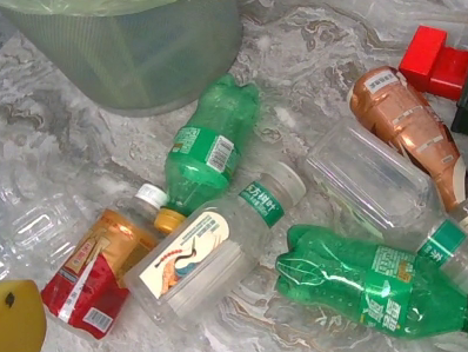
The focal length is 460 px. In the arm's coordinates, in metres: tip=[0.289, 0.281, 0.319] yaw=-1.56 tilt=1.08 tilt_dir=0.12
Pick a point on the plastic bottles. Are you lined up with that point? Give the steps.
Plastic bottles: at (368, 279)
Where the gripper would land if it went straight down: below the image
Offset right in the image ≈ 0.021 m
Offset up in the image ≈ 0.074 m
Image right, in the arm's axes = (cos(yaw), sin(yaw)) = (cos(-1.56), sin(-1.56)) = (0.011, -1.000)
Image up, in the arm's axes = (-sin(yaw), cos(yaw)) = (1.000, 0.011)
Move = offset right · image right + offset up · image up = 0.021 · (0.011, -1.000) + 0.074 · (1.000, 0.011) = (0.074, -0.020) m
New position = tip + move = (0.289, 0.281) + (0.074, -0.020) = (0.363, 0.261) m
Distance to move = √(0.074² + (-0.020)²) = 0.077 m
Lined up (within 0.02 m)? 0.077 ≥ 0.02, so no
